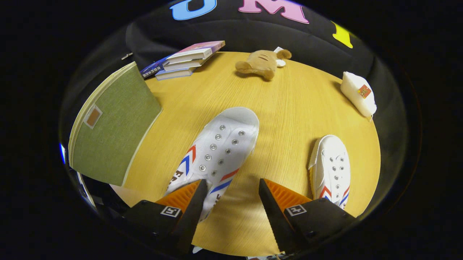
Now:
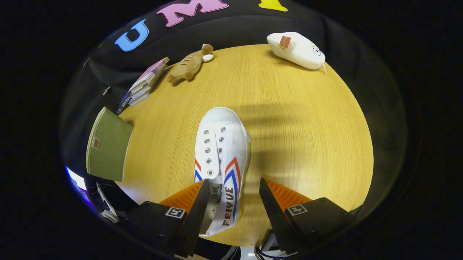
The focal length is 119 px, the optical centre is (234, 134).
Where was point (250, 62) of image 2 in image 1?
[324, 89]
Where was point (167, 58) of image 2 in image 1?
[224, 42]
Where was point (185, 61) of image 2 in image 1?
[262, 55]
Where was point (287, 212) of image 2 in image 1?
on the gripper
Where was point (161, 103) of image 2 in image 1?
[221, 92]
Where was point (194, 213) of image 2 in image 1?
on the gripper
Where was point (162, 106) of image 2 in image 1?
[224, 96]
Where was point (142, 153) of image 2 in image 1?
[179, 158]
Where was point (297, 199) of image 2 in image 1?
on the gripper
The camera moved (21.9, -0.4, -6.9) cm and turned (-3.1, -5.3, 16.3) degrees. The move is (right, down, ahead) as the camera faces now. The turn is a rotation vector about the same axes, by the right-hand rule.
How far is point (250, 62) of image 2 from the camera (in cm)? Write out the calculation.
Same point in image 1: (324, 89)
Lens distortion: too large to triangulate
Depth by eye ≈ 32.6 cm
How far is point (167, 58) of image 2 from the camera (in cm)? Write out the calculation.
Same point in image 1: (224, 42)
Lens distortion: too large to triangulate
Depth by eye ≈ 43.5 cm
